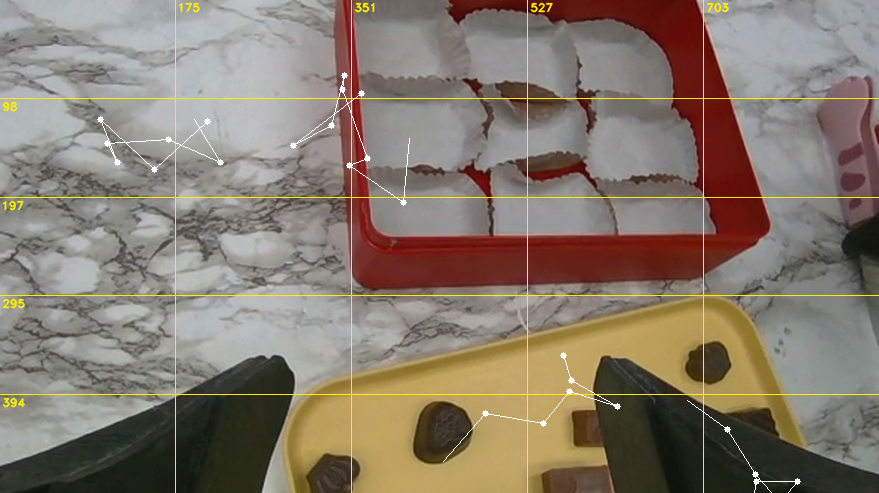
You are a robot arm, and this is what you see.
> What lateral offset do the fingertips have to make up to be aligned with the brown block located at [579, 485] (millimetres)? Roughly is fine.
68 mm to the right
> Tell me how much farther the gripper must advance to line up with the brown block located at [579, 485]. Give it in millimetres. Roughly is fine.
approximately 41 mm
